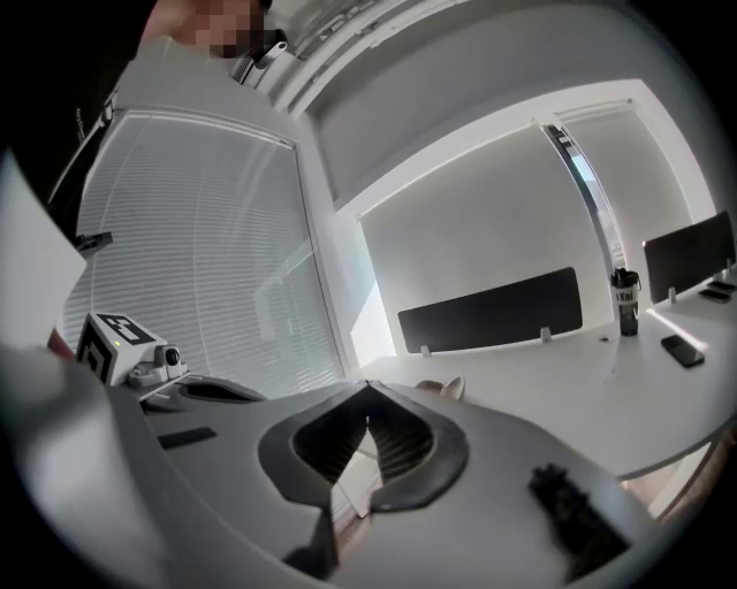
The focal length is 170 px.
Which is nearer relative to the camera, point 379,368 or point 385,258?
point 379,368

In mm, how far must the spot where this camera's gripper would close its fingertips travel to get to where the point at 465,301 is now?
695

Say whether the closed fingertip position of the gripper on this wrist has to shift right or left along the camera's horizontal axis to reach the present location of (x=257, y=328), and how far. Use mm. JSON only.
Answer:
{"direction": "left", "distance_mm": 467}

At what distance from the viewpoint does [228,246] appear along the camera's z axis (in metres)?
0.616

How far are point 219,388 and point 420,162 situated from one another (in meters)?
1.133

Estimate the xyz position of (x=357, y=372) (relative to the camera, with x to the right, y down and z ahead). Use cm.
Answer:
(-7.4, 41.9, 88.8)

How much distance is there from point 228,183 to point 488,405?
4.459 feet

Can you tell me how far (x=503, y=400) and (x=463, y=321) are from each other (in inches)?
15.31

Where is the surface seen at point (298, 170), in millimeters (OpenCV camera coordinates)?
(-481, -825, 960)

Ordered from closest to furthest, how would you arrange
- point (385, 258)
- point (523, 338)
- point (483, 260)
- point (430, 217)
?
point (523, 338)
point (483, 260)
point (430, 217)
point (385, 258)

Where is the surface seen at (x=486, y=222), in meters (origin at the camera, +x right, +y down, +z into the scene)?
(0.571, -0.358, 0.732)

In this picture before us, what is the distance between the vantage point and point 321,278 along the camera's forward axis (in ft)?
2.981

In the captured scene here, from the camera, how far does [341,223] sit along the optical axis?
1.115 metres

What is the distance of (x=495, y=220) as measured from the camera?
0.705 m

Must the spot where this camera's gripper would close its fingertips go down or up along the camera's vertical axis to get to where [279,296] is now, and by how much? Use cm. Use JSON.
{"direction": "up", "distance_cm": 4.6}

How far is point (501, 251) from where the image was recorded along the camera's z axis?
0.709 metres

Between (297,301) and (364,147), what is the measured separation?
42.16 inches

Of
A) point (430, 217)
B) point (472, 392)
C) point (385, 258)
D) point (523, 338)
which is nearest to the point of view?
point (472, 392)

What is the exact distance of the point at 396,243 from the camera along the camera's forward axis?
1042 mm

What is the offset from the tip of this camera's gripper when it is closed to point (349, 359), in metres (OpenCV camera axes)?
(-0.111, 0.300, 0.799)

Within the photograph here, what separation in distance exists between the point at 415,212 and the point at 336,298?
67.8cm

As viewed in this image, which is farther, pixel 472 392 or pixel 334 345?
pixel 334 345

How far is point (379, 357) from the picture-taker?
1035 mm

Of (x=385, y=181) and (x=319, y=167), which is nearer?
(x=385, y=181)

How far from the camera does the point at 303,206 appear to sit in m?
0.933

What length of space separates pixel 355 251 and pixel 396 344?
2.230 ft

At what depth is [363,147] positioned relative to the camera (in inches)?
37.63
